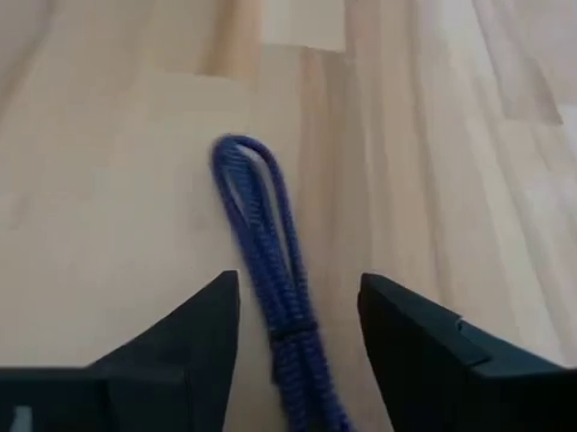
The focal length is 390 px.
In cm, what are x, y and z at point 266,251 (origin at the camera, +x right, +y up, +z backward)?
(-0.7, -1.1, -12.2)

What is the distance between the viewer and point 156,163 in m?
0.14

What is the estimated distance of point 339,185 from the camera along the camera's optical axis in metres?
0.15

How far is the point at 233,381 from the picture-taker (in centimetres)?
10.8

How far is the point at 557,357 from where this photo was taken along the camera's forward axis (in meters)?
0.12

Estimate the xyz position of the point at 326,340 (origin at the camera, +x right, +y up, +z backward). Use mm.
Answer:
(11, -37, -117)

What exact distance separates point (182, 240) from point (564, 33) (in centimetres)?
22.6

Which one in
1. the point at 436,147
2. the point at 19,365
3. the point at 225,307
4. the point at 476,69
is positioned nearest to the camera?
the point at 225,307

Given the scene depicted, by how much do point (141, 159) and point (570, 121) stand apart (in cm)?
18.4

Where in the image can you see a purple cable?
[268, 259]

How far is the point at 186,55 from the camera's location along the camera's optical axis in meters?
0.17

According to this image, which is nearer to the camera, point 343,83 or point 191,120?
point 191,120

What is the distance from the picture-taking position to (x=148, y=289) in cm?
11.7

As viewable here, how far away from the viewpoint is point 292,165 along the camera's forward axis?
148 millimetres

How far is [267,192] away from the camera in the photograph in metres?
0.14

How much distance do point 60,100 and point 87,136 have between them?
0.89 inches
